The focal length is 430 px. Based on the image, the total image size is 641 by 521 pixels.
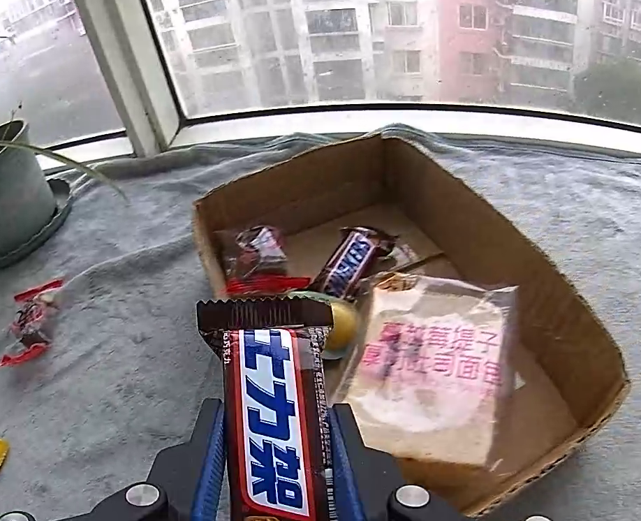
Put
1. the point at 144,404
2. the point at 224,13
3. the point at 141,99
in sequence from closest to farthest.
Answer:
1. the point at 144,404
2. the point at 224,13
3. the point at 141,99

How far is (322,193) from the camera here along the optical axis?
33.5 centimetres

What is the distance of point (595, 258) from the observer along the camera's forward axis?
296 mm

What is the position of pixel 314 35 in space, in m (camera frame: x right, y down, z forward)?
(0.000, -0.233, 0.404)

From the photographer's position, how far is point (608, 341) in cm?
17.8

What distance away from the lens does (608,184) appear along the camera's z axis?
0.360m

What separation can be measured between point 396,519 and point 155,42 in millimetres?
483

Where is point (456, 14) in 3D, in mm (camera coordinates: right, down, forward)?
(141, -247, 366)

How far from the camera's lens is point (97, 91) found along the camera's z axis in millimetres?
454

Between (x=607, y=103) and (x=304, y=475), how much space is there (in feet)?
1.670

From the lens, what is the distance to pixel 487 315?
0.211 m

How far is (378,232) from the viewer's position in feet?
1.011

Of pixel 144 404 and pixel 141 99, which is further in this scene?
pixel 141 99

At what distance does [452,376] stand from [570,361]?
0.256 feet

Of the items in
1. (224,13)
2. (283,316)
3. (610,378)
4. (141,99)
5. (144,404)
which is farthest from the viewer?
(141,99)

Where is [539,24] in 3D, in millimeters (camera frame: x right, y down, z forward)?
(230, -246, 353)

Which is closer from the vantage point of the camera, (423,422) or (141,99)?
(423,422)

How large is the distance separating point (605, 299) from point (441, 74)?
0.908 feet

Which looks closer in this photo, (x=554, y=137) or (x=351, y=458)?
(x=351, y=458)

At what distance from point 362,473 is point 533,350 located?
19.6 centimetres

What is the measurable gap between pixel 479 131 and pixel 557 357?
0.275 metres

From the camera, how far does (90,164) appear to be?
0.484m

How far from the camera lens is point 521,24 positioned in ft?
1.176
